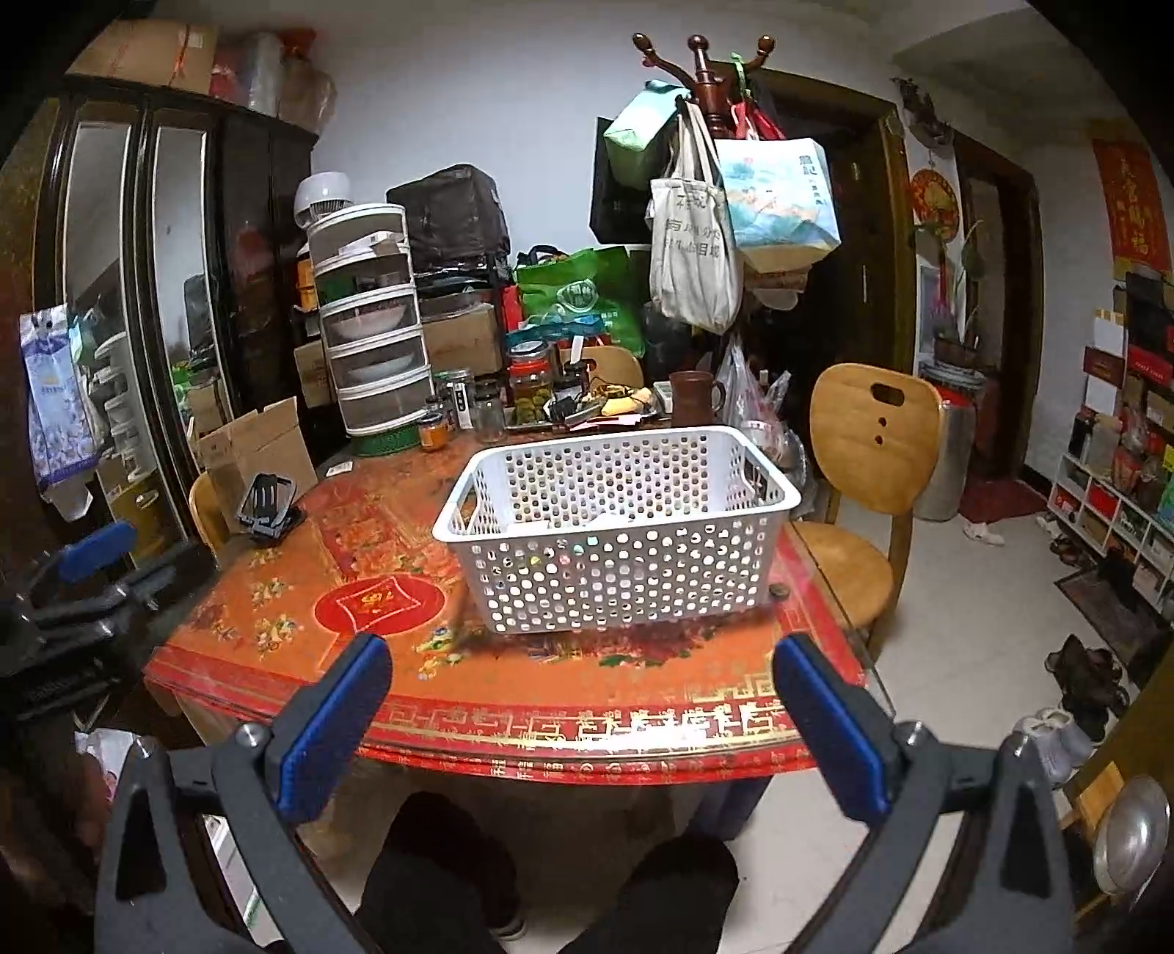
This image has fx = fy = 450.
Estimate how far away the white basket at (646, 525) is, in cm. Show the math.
True size: about 28.2 cm
Opposite edges: (449, 544), (785, 515)
Size in the image = sqrt((785 - 449)^2 + (544 - 515)^2) = 337 px
Depth = focal length * true size / size in the image = 450 * 28.2 / 337 = 37.7 cm
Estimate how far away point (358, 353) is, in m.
0.92
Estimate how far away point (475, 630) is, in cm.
44.7
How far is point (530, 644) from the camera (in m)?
0.42
